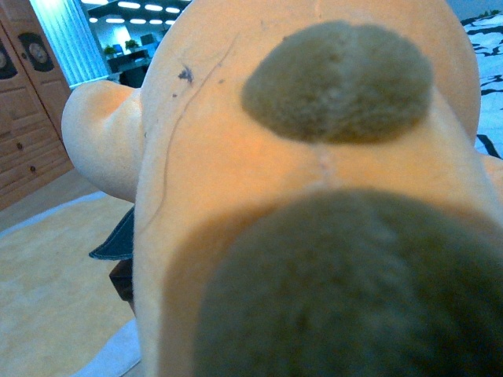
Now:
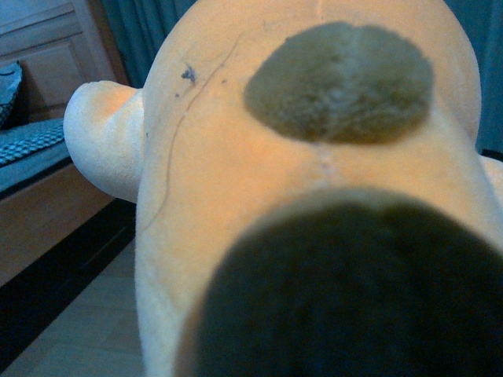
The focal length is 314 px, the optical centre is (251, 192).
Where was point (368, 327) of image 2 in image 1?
moved
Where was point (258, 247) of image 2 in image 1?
moved
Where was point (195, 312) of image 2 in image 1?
moved
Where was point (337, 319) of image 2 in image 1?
moved
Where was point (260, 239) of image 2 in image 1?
moved
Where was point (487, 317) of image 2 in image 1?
on the gripper
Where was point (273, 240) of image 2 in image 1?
moved
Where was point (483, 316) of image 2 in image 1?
on the gripper
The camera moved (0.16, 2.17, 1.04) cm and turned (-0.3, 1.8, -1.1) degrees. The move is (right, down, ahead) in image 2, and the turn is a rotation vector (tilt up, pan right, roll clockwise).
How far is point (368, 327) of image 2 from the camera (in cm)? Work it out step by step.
Match in image 1: it moved, so can't triangulate
Depth by eye: about 5.5 cm
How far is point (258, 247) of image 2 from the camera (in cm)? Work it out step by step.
Match in image 1: it moved, so can't triangulate
Depth by eye: about 5.8 cm
